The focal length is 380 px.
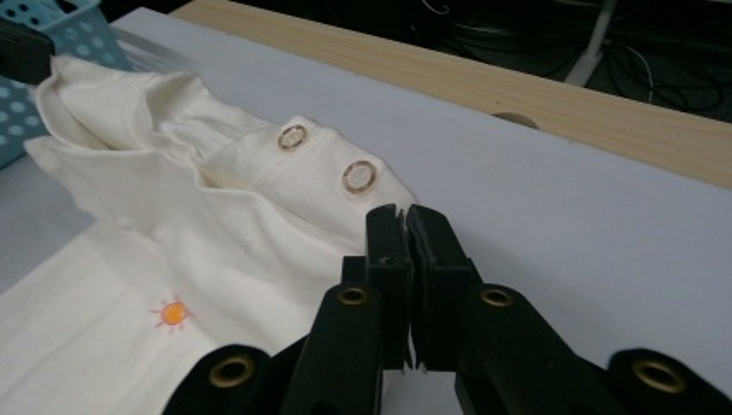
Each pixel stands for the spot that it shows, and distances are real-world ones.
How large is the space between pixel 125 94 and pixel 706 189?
0.336m

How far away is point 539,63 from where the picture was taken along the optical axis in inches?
57.64

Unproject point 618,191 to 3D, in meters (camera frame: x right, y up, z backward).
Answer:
(0.161, 0.011, -0.237)

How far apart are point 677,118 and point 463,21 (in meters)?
1.501

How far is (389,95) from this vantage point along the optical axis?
0.334 meters

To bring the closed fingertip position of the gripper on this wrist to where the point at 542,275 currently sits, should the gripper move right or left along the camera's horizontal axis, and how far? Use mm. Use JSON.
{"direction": "right", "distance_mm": 90}

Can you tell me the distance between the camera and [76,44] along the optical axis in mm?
348

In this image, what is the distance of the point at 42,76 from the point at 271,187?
16.6 cm

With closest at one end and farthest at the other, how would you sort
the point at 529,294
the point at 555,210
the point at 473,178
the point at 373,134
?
the point at 529,294
the point at 555,210
the point at 473,178
the point at 373,134

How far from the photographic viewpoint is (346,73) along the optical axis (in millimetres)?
367

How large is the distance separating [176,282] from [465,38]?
170.5 centimetres

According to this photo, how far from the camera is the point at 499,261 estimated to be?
219mm

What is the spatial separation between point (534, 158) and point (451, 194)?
0.067 m

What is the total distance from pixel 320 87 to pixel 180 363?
0.851 ft

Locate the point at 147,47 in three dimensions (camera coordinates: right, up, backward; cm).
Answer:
(-27.3, 20.1, -46.7)

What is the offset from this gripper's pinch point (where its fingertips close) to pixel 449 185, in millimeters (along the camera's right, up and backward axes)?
(49, 22, -148)

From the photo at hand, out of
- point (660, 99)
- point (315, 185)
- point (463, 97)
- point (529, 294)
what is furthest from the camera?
point (660, 99)

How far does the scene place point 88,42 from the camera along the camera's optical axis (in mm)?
355

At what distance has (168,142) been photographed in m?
0.173

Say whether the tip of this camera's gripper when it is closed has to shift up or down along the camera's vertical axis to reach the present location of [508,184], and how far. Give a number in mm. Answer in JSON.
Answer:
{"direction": "up", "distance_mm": 22}

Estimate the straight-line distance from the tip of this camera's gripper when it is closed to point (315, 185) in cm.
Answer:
3.6

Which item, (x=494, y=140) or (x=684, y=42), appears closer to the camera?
(x=494, y=140)

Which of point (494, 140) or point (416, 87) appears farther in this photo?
point (416, 87)

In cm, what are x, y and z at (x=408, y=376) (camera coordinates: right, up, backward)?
(2.1, -8.4, -18.6)

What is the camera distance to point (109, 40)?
1.205ft

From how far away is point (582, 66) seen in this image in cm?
137.1

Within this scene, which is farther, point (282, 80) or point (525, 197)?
point (282, 80)
